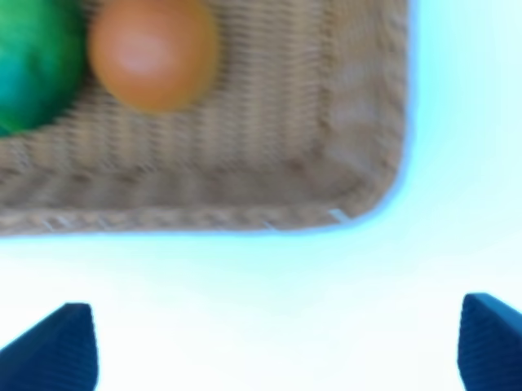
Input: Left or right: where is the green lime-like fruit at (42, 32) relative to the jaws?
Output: left
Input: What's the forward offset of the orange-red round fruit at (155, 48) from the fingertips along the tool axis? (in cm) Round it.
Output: 16 cm
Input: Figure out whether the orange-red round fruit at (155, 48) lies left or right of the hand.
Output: left
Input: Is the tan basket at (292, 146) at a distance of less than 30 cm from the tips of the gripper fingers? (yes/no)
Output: yes
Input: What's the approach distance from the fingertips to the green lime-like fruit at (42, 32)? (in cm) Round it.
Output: 16 cm
